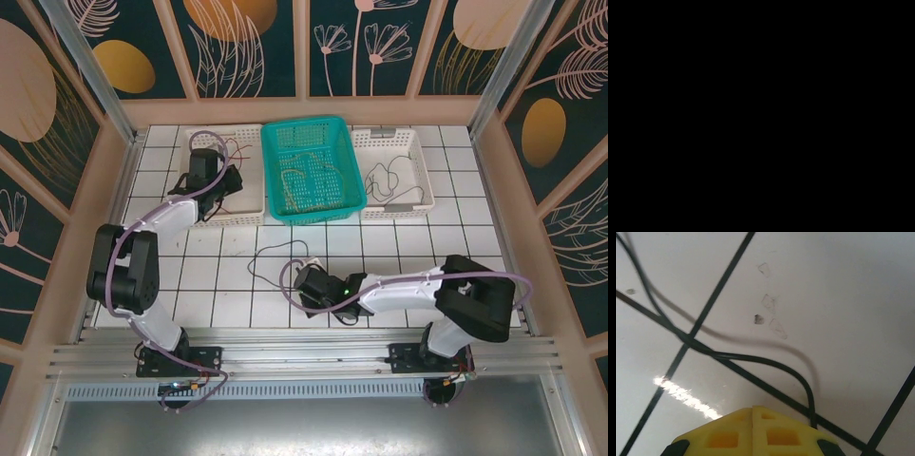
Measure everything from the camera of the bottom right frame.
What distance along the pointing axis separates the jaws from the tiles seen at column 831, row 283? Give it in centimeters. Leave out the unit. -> 3.3
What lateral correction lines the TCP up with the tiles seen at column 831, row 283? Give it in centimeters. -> 3.8 right
